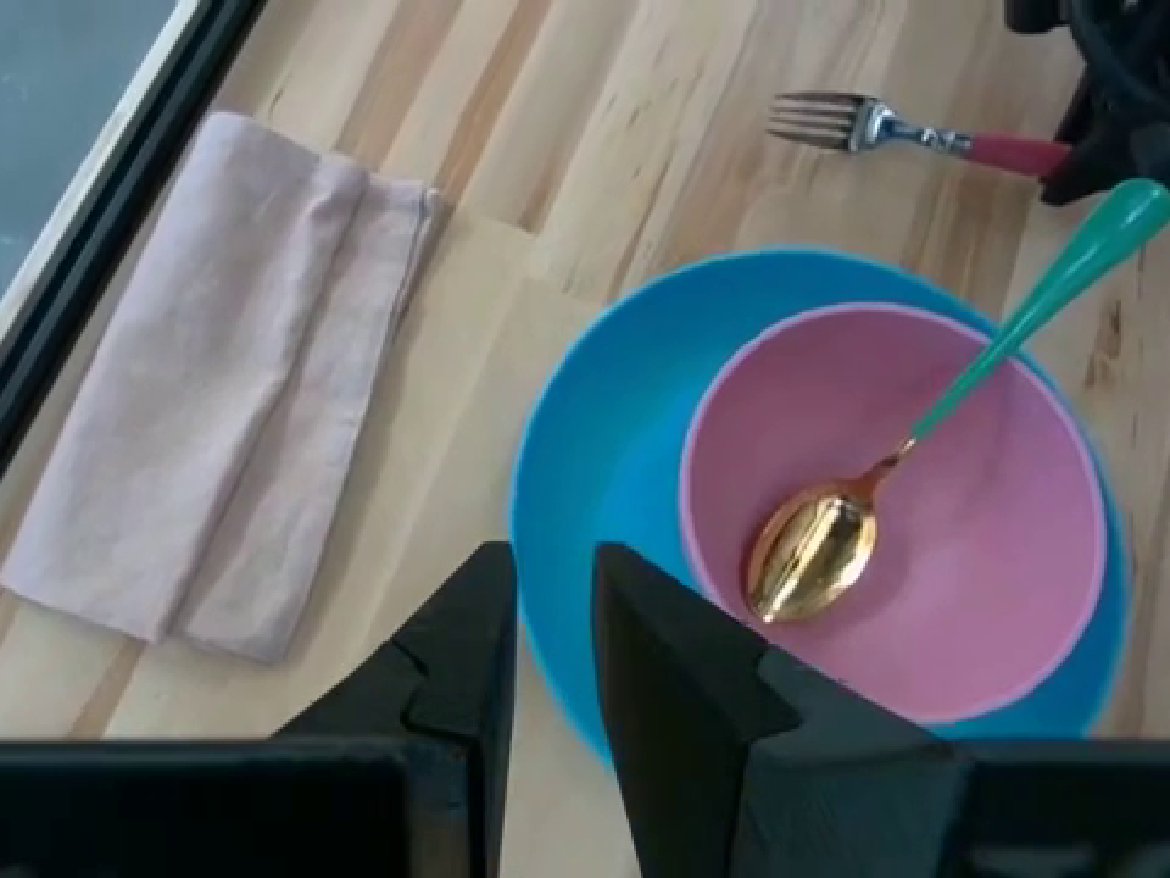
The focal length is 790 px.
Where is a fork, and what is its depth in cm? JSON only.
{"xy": [832, 120], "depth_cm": 40.8}
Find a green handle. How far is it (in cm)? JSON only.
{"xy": [1134, 210], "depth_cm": 25.8}
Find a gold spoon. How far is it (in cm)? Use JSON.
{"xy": [810, 552], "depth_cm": 31.6}
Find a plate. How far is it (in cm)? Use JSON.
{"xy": [593, 484], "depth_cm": 35.7}
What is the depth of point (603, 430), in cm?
35.8
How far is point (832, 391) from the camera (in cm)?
32.6
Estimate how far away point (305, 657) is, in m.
0.344
